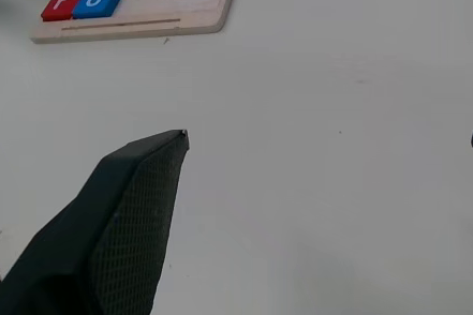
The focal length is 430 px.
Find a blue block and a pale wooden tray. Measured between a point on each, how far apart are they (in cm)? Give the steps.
Blue block: at (97, 2), depth ≈ 34.4 cm
Pale wooden tray: at (192, 4), depth ≈ 32.3 cm
Gap across the image ≈ 8.3 cm
Depth gap = 34.4 - 32.3 = 2.1 cm
Total distance = √(gap across the image² + depth gap²) = √(8.3² + 2.1²) = 8.6 cm
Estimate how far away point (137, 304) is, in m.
0.071
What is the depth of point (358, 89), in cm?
24.1
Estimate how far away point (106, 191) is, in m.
0.068
